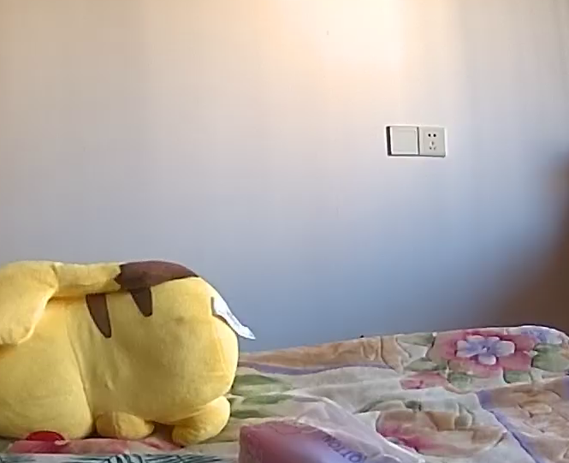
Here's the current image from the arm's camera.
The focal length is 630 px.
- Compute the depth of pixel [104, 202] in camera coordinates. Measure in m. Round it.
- I'd estimate 1.7 m.
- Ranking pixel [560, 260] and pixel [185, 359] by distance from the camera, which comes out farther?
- It's pixel [560, 260].
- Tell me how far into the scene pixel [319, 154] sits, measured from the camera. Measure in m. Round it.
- Somewhere near 1.8 m.
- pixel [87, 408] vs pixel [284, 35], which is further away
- Pixel [284, 35] is the farther one.
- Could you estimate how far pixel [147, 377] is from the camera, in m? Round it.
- 0.7 m from the camera.
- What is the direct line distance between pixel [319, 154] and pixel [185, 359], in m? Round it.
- Roughly 1.1 m in a straight line.
